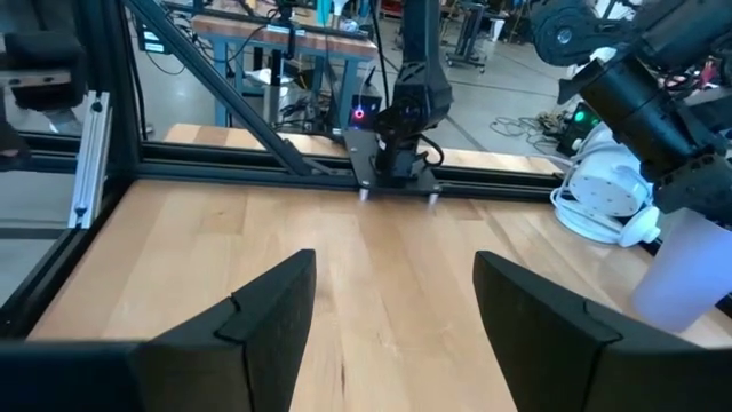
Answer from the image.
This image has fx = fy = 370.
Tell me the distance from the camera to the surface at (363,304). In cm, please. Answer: 36.1
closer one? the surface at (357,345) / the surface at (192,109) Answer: surface at (357,345)
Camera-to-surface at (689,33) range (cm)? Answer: 31.6
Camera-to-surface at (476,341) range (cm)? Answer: 34.6
